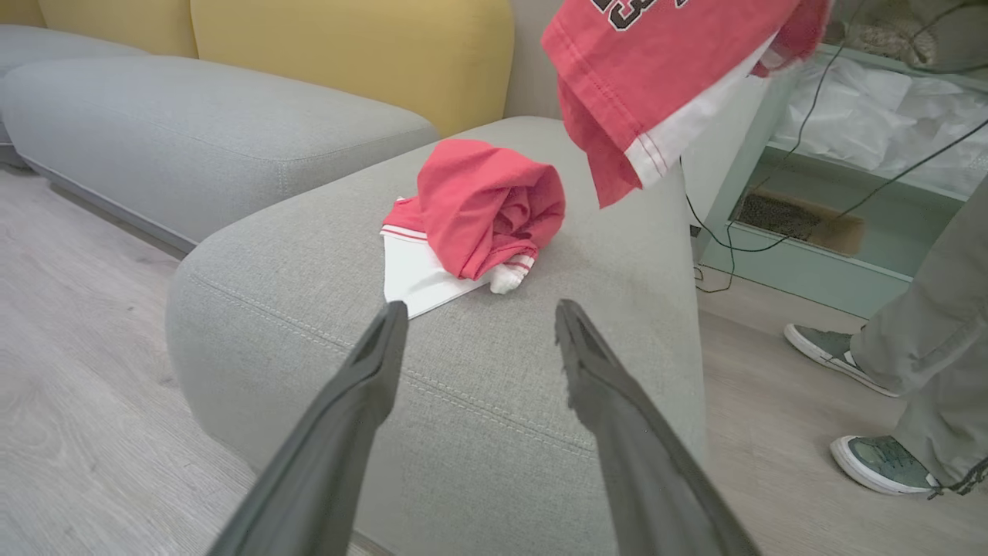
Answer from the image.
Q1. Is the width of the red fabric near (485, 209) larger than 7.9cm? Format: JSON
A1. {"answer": true}

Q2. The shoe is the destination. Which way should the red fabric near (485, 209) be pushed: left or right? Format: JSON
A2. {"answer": "right"}

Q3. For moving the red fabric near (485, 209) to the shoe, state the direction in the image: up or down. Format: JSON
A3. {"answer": "down"}

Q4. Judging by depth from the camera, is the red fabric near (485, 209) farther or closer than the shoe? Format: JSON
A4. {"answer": "closer"}

